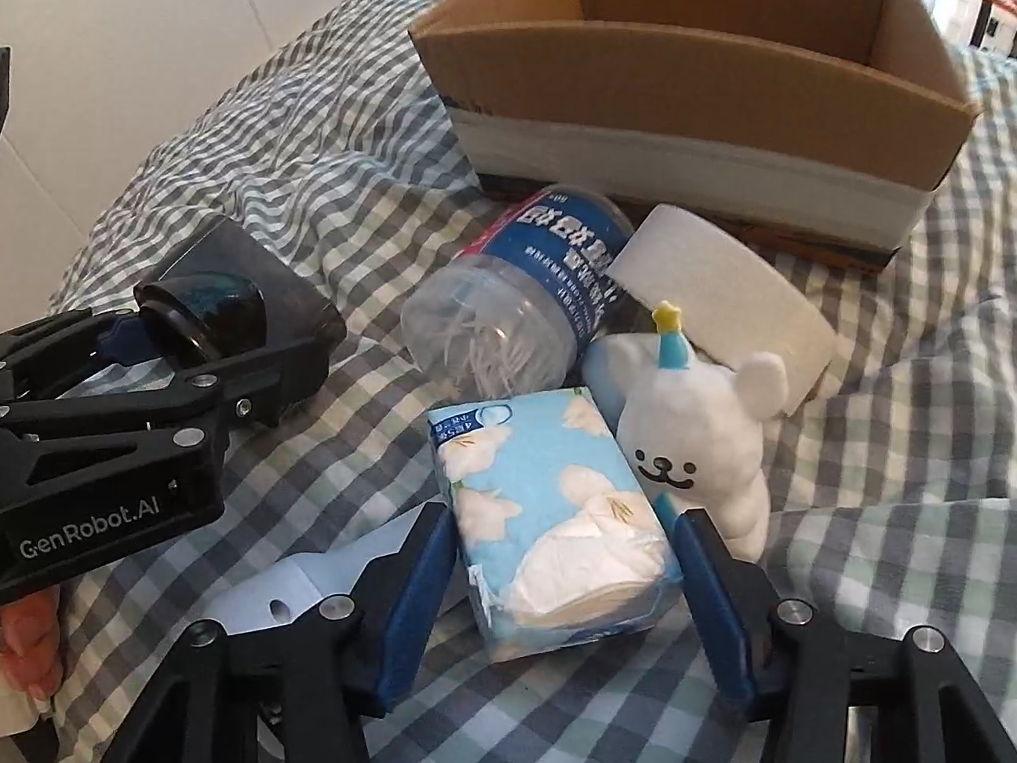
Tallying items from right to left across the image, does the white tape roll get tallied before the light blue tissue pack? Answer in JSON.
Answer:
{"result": "yes"}
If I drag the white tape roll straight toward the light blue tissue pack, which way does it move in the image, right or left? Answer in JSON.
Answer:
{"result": "left"}
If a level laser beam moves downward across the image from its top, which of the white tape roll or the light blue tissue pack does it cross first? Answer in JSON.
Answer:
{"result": "the white tape roll"}
